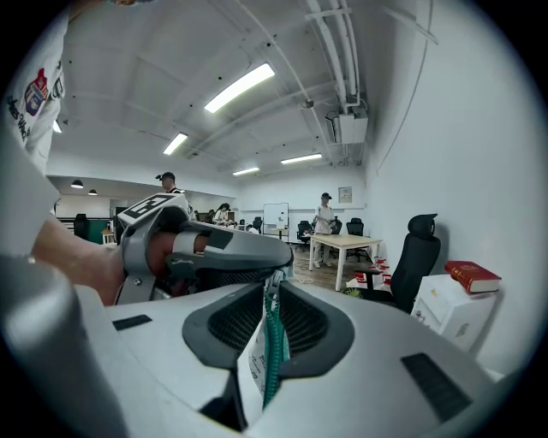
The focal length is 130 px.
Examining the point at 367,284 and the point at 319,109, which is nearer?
the point at 367,284

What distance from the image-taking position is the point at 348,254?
3.42 metres

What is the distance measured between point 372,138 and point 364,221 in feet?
9.16

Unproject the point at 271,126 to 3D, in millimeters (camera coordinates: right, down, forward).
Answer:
(10, -2443, 2973)

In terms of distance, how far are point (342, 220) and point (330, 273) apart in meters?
2.57

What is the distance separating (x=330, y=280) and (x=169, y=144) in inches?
181.62

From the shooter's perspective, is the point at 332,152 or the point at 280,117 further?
the point at 332,152

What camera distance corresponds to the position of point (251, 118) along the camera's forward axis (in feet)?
8.75

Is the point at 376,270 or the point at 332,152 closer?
the point at 376,270

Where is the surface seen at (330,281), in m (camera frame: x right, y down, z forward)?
(1.090, 1.159, 2.108)

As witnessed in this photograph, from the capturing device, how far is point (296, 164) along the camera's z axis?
482.7cm

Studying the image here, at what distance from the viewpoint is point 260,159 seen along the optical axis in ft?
15.98

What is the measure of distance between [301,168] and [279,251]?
5444 mm

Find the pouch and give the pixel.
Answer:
(272, 342)

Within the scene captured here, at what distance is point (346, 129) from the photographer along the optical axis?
6.748 ft

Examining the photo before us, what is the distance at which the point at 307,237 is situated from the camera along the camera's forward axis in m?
4.53

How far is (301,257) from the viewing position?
11.772 feet

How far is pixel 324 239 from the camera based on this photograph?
7.368 feet
